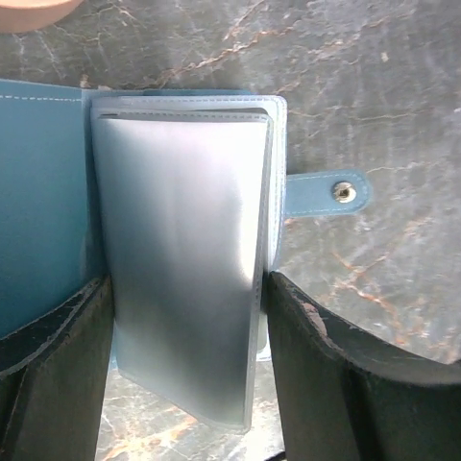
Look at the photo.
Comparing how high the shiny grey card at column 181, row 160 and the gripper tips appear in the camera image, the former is higher.
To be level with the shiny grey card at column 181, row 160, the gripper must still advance 0.012 m.
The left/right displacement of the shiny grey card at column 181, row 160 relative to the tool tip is 0.002 m left.
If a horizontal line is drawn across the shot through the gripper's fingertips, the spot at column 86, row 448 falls below it.
